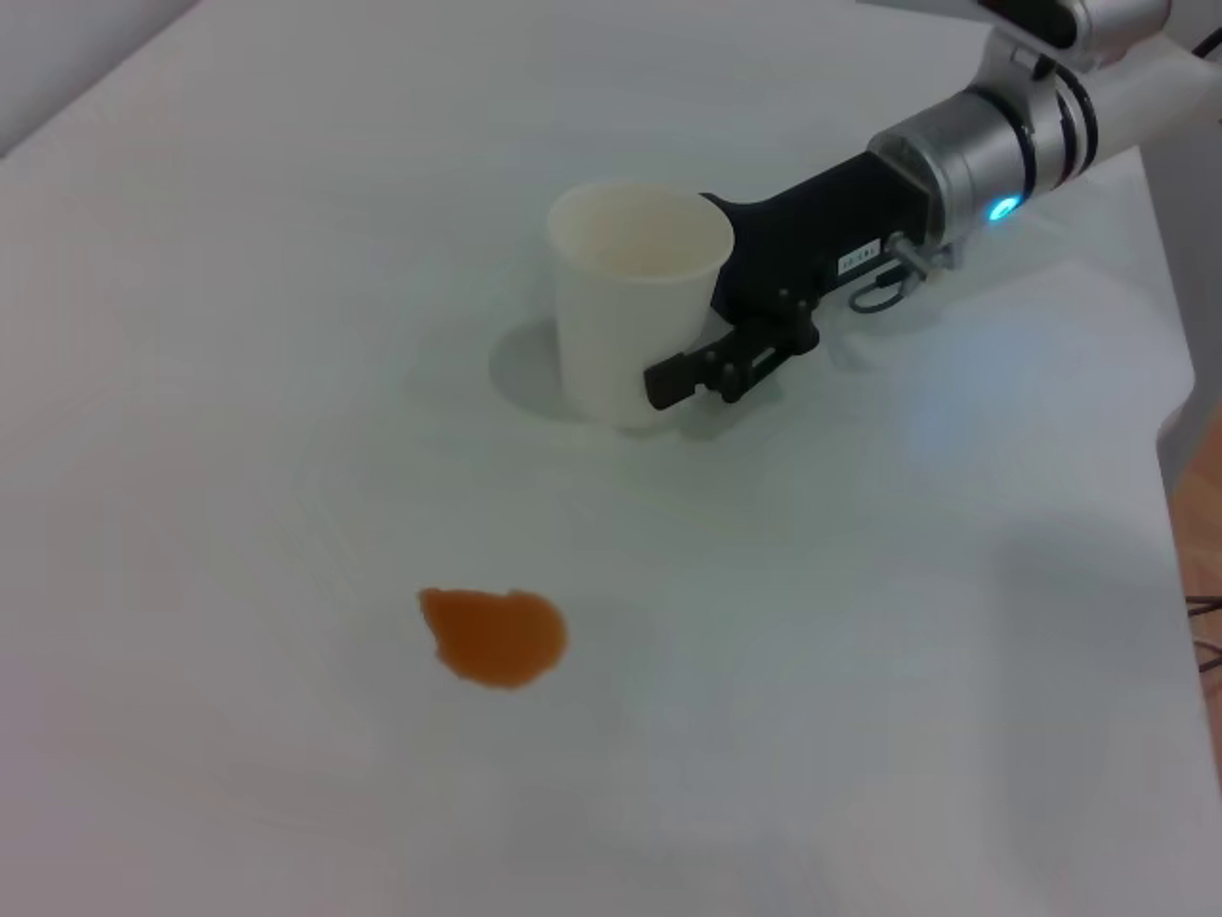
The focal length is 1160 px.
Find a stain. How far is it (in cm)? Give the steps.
Location: (499, 640)
Endpoints: (437, 638), (567, 641)
Apparent span = sqrt((567 - 437)^2 + (641 - 638)^2) = 130 px
Real span ≈ 4.4 cm
Depth = focal length * real span / apparent span = 1160 * 4.4 / 130 = 39.3 cm
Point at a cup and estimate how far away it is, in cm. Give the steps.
Location: (638, 249)
Endpoints: (575, 405), (658, 185)
Apparent span = sqrt((658 - 575)^2 + (405 - 185)^2) = 235 px
Real span ≈ 9.6 cm
Depth = focal length * real span / apparent span = 1160 * 9.6 / 235 = 47.4 cm
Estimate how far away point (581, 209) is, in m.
0.448
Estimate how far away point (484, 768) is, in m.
0.359
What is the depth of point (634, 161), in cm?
64.7
